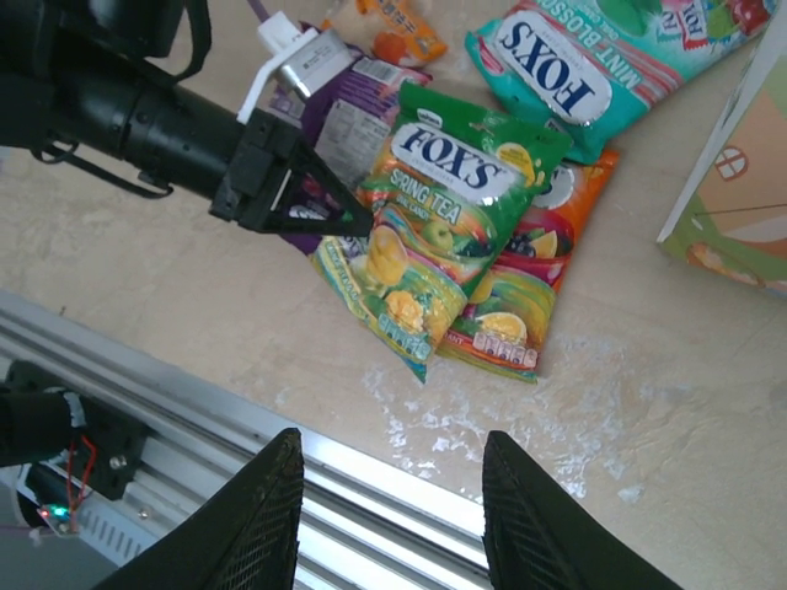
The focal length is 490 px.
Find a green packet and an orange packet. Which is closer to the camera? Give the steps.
Green packet: at (460, 169), depth ≈ 30.2 cm
Orange packet: at (386, 27), depth ≈ 38.0 cm
Depths: 30.2 < 38.0
Answer: green packet
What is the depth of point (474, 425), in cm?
32.7
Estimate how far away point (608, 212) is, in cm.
31.5
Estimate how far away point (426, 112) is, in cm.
32.6
